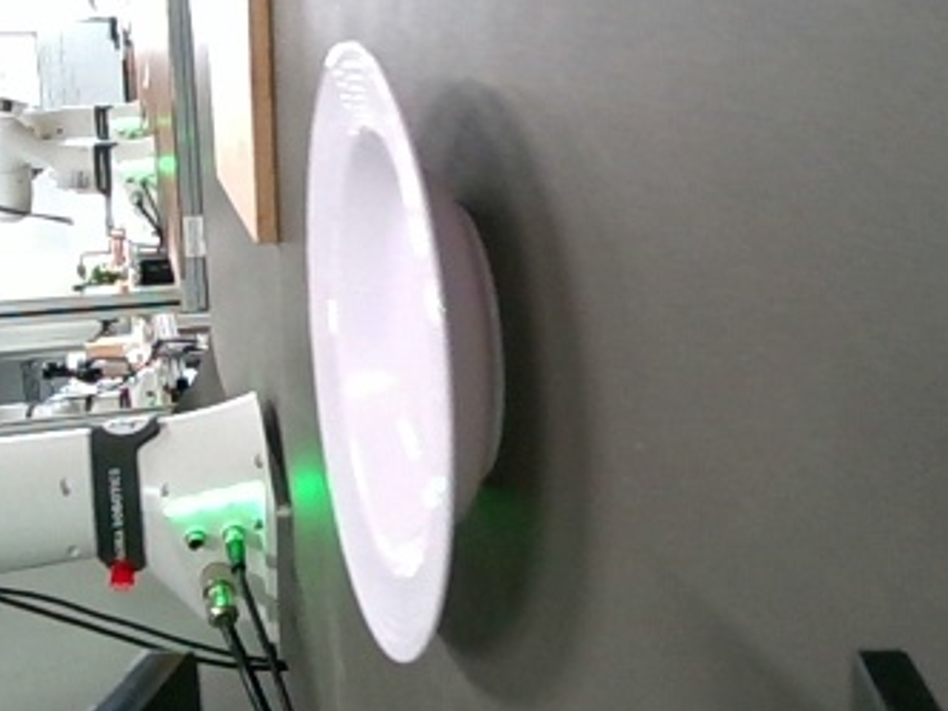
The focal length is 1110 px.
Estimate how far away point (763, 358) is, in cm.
21.5
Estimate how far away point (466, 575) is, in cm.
42.3
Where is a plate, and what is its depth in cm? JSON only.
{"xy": [401, 409], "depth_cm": 43.3}
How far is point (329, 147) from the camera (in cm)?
44.2
